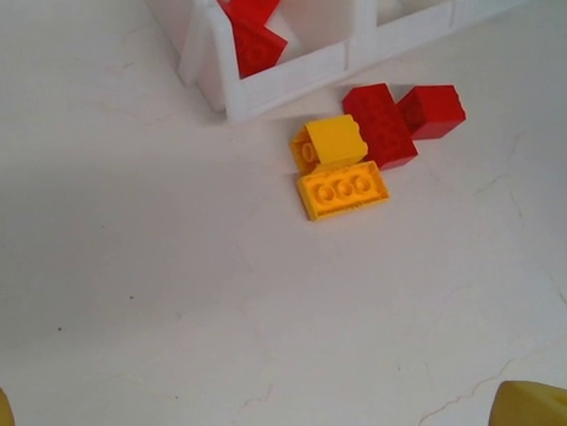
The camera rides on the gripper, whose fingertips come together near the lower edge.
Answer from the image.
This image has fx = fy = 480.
What lateral offset separates the loose bricks at pixel (x=382, y=121) from the gripper's fingertips? Answer: right 0.101 meters
How far to go forward till I'm level with the loose bricks at pixel (x=382, y=121)? Answer: about 0.289 meters
how much left or right till im lined up with the white tray at pixel (x=290, y=71) Answer: right 0.029 meters
With 0.1 meters more along my pointing direction, would I still be short of the white tray at pixel (x=290, y=71)? Answer: yes
